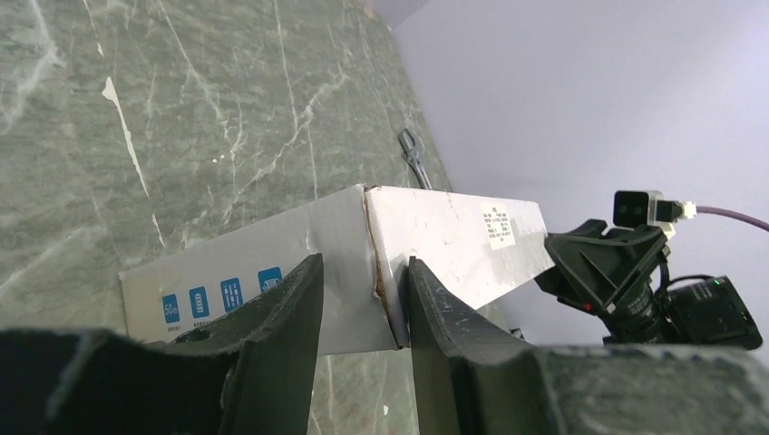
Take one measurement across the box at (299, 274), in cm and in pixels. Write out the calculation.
Actual size ≈ 31.3 cm
Opposite edges: (123, 292), (544, 250)
Size in the image = √((544 - 123)² + (292 - 250)²) = 423 px
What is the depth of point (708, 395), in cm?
3.1
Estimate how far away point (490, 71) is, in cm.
77.8
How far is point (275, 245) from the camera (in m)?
0.168
